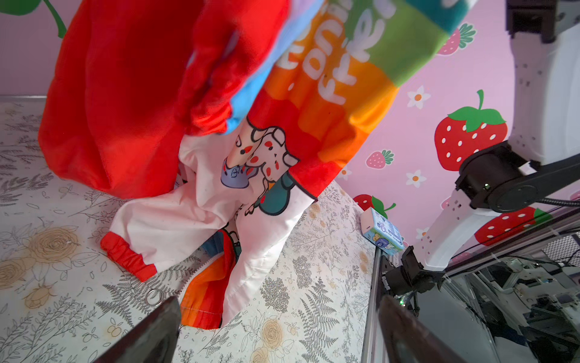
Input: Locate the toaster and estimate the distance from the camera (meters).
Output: I don't see any toaster in this image.
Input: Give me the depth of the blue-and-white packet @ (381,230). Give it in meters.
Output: It's 0.644 metres away.
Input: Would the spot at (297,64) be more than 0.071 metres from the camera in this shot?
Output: yes
